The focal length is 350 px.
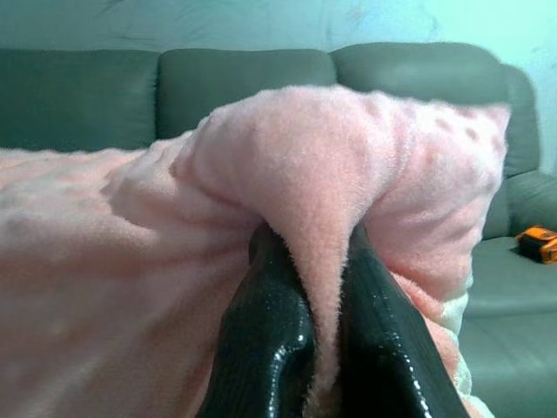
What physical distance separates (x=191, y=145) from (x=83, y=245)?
45 mm

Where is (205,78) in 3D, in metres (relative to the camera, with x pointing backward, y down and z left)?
(-0.937, -0.332, 0.197)

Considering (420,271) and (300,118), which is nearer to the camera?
(300,118)

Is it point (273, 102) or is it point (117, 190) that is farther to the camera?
point (117, 190)

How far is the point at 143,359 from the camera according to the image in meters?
0.096

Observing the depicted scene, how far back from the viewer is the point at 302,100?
94 millimetres

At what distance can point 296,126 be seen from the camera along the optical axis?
85mm

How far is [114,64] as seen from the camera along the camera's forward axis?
3.051 ft

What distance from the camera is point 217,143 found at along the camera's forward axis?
0.337ft

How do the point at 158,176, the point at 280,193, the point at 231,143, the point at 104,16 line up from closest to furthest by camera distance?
the point at 280,193 < the point at 231,143 < the point at 158,176 < the point at 104,16

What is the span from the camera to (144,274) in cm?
10.4

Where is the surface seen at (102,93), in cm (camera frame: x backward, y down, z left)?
(-89.6, -28.1, 45.3)

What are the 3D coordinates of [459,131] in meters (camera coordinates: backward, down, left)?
(-0.121, -0.025, -0.061)

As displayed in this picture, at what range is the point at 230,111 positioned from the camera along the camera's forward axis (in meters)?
0.109

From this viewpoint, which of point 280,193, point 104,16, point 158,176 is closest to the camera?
point 280,193

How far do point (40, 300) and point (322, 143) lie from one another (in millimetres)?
95

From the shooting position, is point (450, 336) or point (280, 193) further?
point (450, 336)

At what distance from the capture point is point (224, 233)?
0.102 metres

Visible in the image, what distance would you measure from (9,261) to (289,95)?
0.097 meters

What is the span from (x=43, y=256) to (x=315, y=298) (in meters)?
0.089

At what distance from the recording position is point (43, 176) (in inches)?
6.40

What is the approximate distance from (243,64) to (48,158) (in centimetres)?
84.6

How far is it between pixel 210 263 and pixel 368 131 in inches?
2.23
